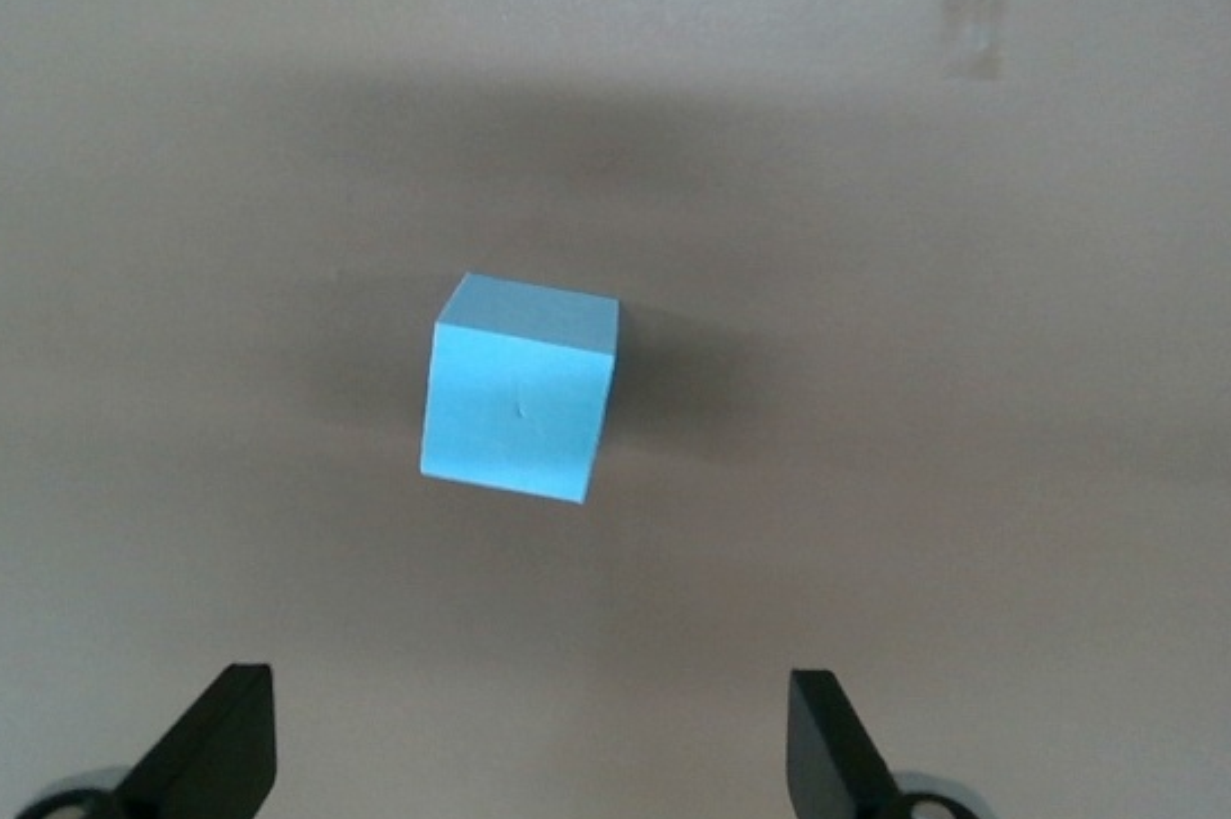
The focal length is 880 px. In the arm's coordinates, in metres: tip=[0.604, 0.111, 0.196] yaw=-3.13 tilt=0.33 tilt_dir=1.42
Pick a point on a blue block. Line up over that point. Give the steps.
Blue block: at (520, 374)
Going straight down, the gripper lands at: (582, 362)
Error right in the image: about -0.022 m
Error up in the image: about -0.005 m
Image right, in the arm's axes = (cos(yaw), sin(yaw)) = (cos(-3.13), sin(-3.13)) = (-1.000, -0.012)
Image up, in the arm's axes = (-sin(yaw), cos(yaw)) = (0.012, -1.000)
Move = error right * image right + error up * image up = -0.022 * (-1.000, -0.012) + (-0.005) * (0.012, -1.000) = (0.022, 0.005) m
Target = tip + move = (0.604, 0.111) + (0.022, 0.005) = (0.626, 0.116) m
Distance to move = sqrt(0.022^2 + 0.005^2) = 0.023 m
Lined up before moving (within 0.02 m)? 0.023 >= 0.02, so no
